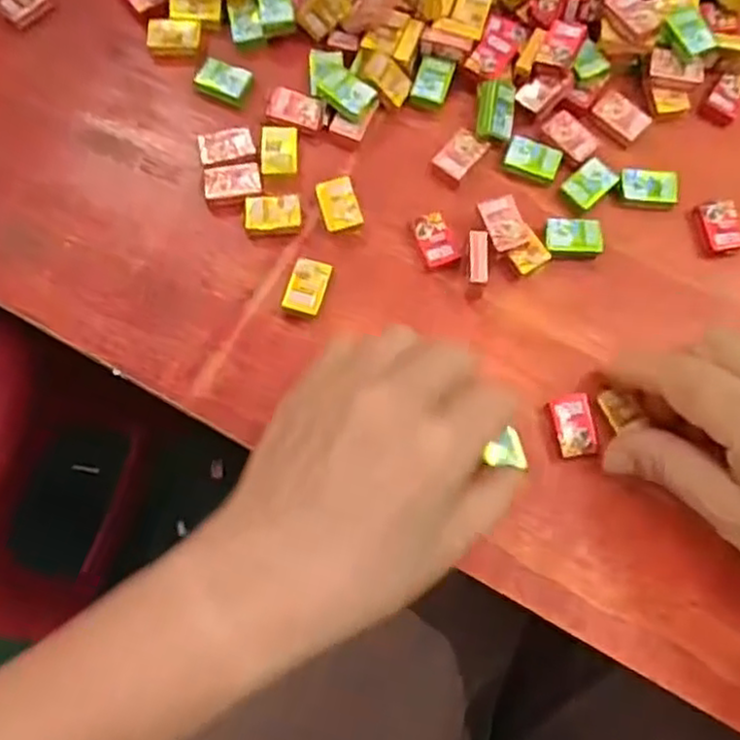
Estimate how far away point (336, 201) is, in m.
0.325
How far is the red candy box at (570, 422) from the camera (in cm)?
30.0
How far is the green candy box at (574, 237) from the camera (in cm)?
32.4
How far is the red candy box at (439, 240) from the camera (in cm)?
32.3
